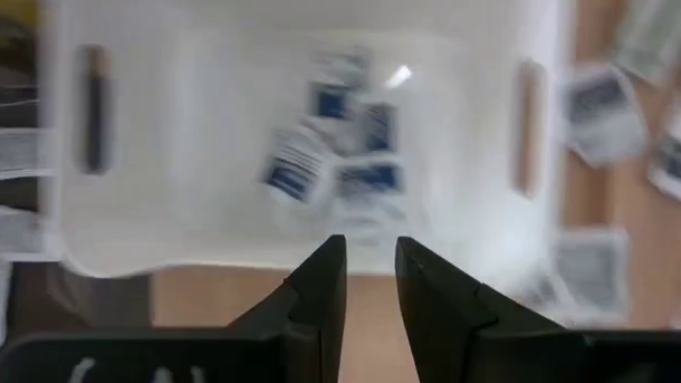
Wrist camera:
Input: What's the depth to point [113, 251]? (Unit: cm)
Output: 15.6 cm
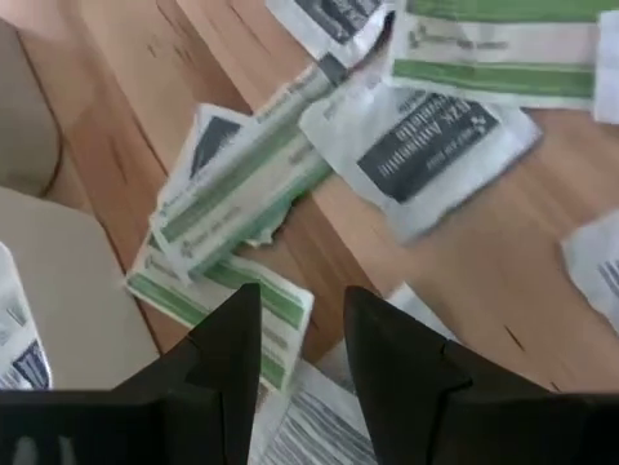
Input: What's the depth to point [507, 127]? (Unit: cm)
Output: 12.0 cm
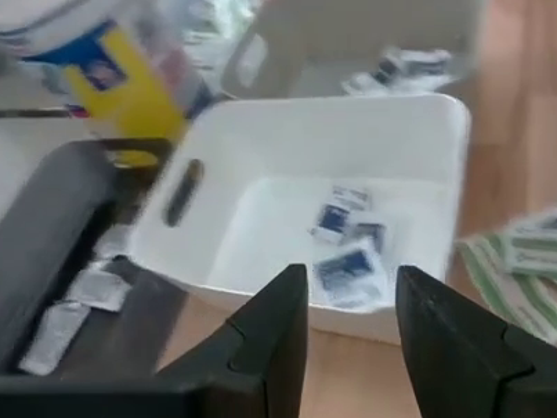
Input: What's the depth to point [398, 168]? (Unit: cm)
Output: 31.9 cm
